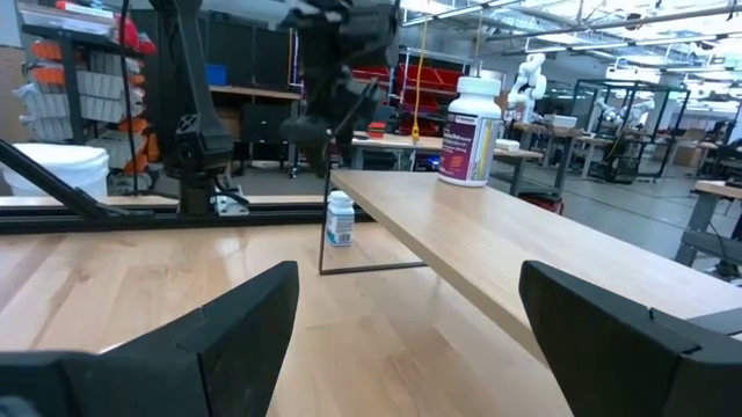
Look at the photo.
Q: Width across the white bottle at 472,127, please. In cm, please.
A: 6.5 centimeters
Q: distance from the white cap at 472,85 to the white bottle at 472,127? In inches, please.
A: 2.0 inches
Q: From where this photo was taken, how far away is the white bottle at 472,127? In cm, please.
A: 45.0 centimeters
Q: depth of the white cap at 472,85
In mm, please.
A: 449 millimeters
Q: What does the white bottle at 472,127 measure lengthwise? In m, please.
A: 0.127 meters
